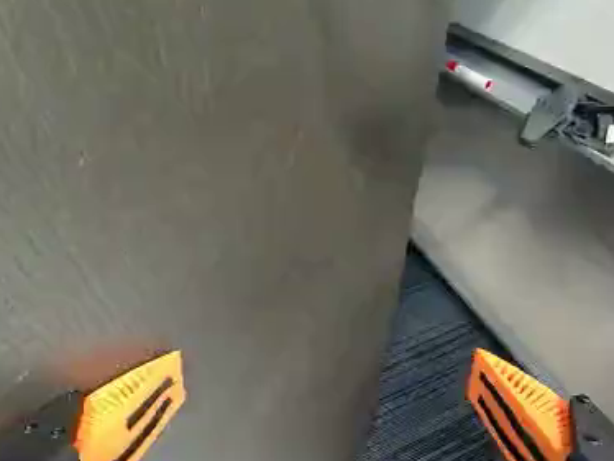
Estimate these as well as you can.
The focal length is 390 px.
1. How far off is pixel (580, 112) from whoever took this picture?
Roughly 61.2 cm from the viewpoint.
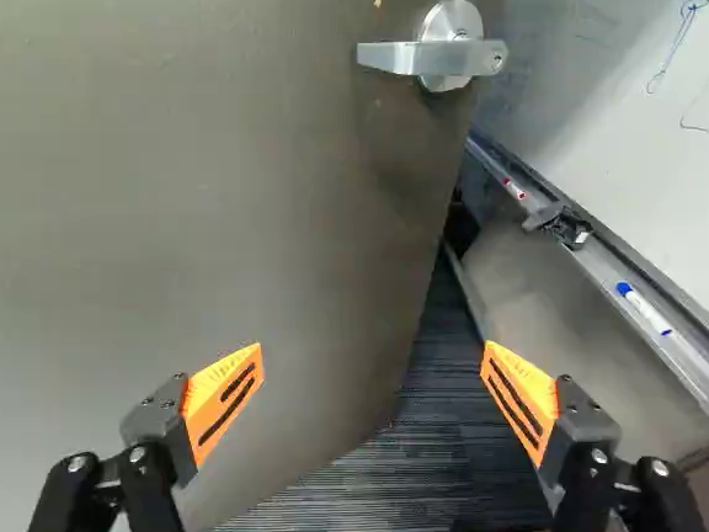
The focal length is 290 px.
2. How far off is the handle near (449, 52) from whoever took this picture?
Roughly 25.8 cm from the viewpoint.
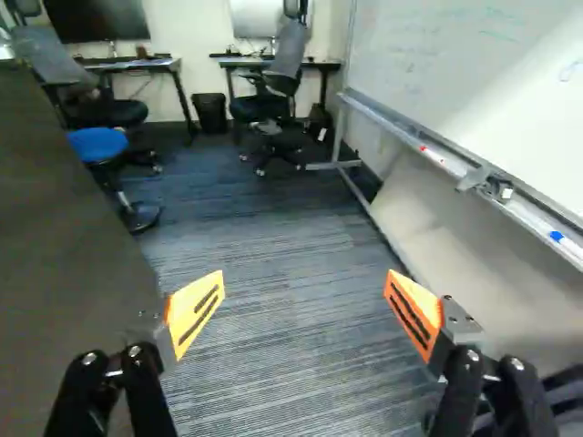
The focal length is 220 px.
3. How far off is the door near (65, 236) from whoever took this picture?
Roughly 55.4 cm from the viewpoint.
